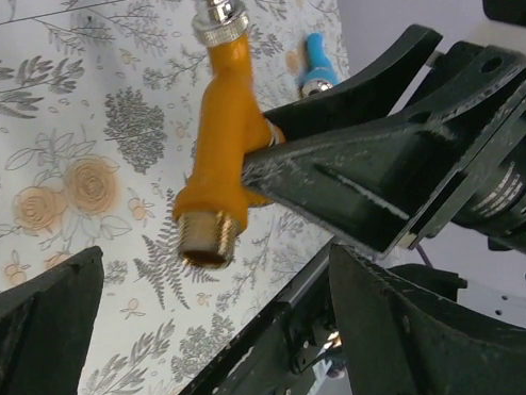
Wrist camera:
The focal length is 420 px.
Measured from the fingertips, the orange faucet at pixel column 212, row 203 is 2.3 centimetres away.
